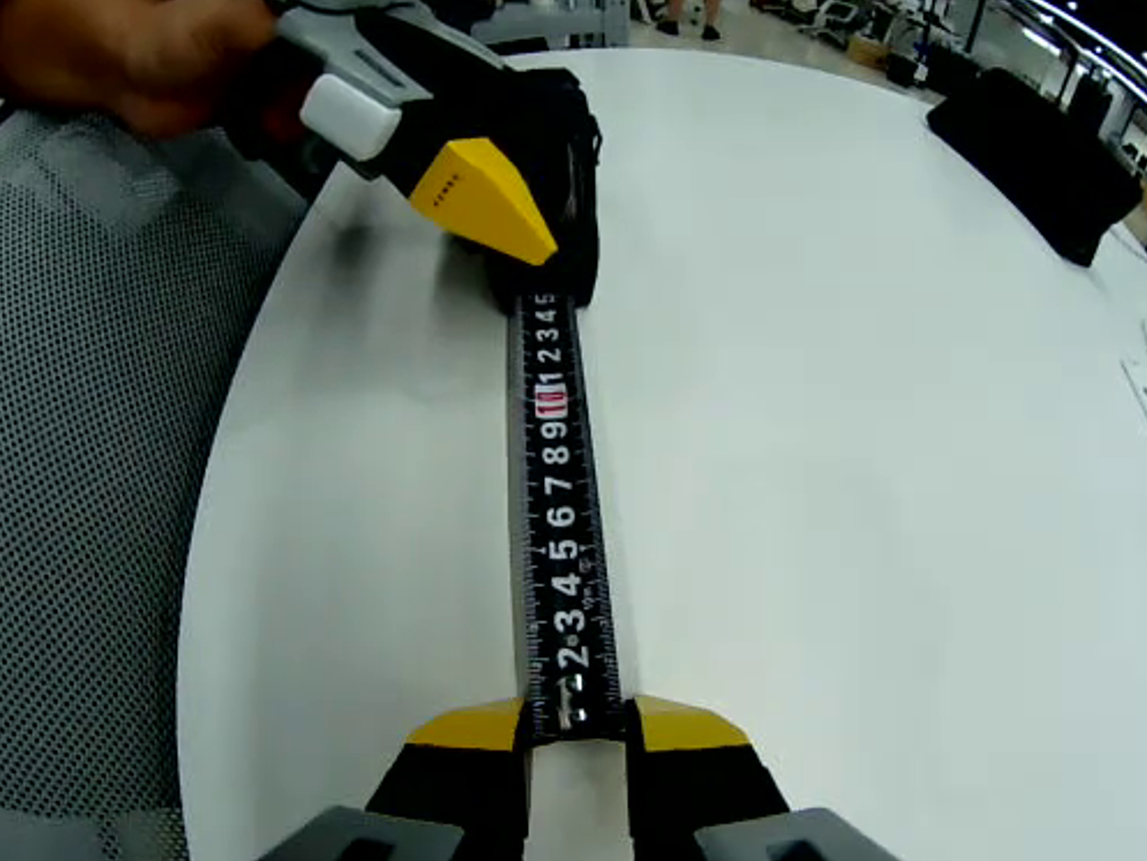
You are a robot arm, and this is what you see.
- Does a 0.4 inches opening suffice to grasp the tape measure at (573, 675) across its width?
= nope
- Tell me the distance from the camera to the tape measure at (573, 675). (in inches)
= 4.5
